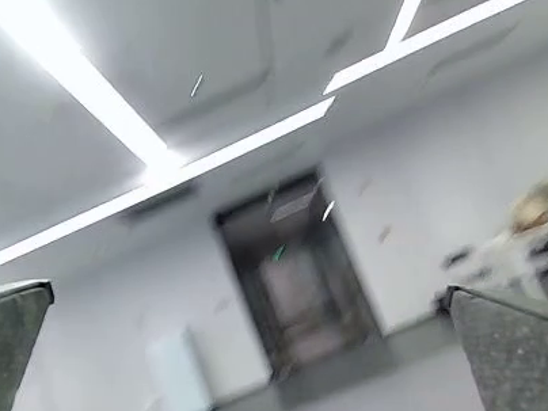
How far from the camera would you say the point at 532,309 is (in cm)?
6.9

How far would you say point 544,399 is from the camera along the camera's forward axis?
0.067 meters

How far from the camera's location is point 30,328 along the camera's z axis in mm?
90

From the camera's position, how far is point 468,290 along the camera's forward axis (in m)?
0.093

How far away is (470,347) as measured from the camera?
94 mm

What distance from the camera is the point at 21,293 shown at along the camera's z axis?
0.086 meters
